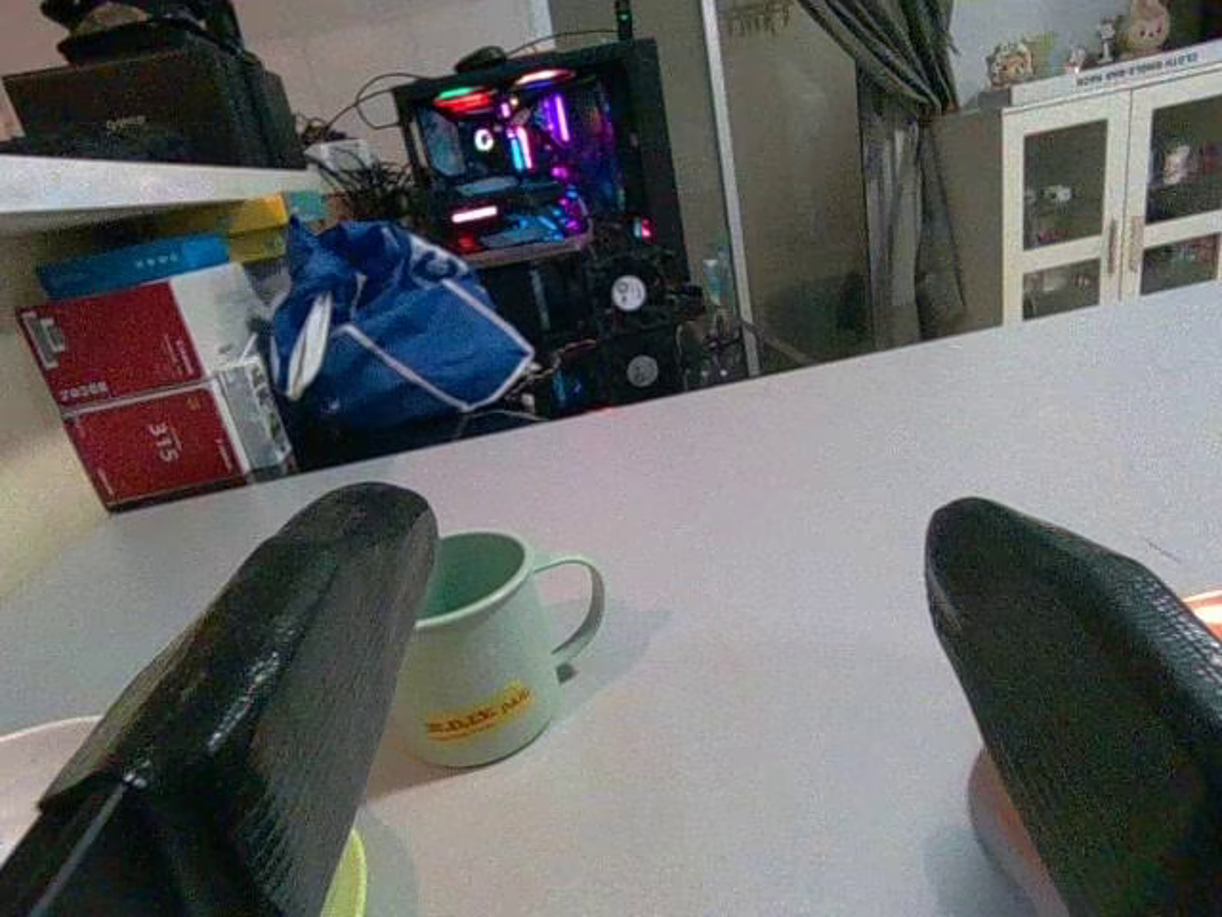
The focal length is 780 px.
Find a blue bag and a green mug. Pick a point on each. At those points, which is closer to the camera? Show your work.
Blue bag: pixel (388, 333), depth ~ 82.6 cm
Green mug: pixel (478, 696), depth ~ 32.1 cm
Compare the depths: 32.1 < 82.6
Closer: green mug
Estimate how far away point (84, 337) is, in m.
0.724
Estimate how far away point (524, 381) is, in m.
0.880
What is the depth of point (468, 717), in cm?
32.2
